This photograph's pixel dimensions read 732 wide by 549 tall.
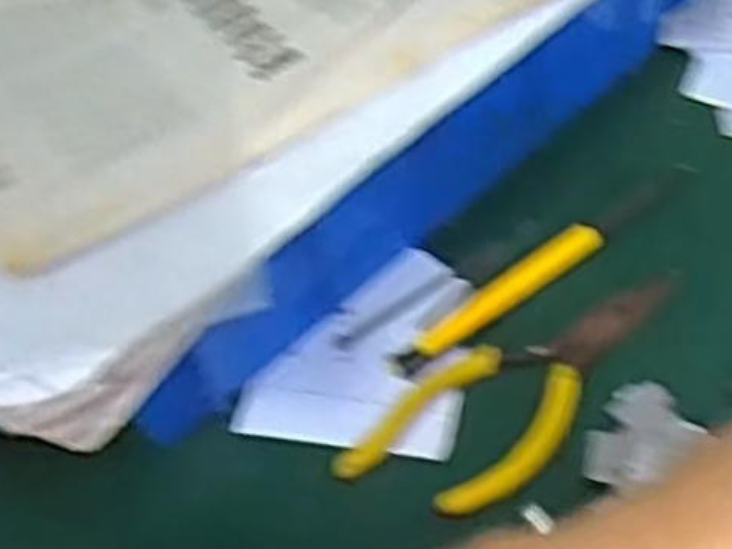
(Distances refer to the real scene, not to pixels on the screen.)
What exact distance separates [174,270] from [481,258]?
0.139m

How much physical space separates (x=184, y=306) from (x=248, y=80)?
8.3cm

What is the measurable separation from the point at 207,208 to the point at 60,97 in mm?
70

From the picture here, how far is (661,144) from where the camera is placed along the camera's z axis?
0.464m

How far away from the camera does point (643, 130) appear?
1.539ft

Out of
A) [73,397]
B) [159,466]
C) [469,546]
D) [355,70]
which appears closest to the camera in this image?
[469,546]

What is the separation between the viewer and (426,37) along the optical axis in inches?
15.02

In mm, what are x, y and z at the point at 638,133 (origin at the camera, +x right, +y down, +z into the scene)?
(113, -59, 469)

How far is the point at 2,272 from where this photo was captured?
0.355 metres

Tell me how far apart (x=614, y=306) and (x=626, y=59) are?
4.57 inches

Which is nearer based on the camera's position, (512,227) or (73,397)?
(73,397)

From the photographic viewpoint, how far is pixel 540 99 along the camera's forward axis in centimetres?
45.0

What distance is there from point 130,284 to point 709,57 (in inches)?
10.81

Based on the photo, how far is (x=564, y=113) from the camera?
0.467 m

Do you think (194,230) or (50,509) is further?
(50,509)

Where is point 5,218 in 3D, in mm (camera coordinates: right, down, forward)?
(-106, -17, 365)

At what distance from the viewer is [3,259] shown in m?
0.357

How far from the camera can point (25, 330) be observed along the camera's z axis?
0.344 meters

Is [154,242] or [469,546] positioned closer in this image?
[469,546]

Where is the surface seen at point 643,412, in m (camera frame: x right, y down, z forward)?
(0.097, 0.049, 0.396)

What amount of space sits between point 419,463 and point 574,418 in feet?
0.185

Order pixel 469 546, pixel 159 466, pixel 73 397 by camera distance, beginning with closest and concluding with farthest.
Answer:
pixel 469 546 < pixel 73 397 < pixel 159 466

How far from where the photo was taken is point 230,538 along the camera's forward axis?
1.380ft
